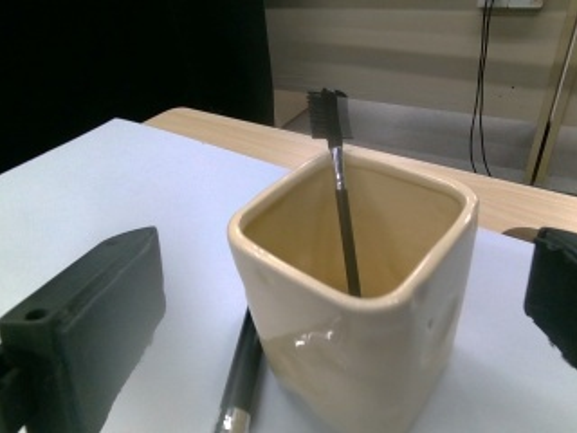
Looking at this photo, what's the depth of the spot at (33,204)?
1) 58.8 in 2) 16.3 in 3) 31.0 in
2

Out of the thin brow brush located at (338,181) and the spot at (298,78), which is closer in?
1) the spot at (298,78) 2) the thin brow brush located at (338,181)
2

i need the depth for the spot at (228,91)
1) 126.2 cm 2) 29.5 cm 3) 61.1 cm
1

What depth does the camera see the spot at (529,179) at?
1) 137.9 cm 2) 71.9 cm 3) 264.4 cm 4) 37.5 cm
1

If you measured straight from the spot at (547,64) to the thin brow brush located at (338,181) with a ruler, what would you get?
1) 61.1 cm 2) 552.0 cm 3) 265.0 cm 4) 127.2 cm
4

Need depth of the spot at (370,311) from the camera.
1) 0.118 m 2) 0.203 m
1

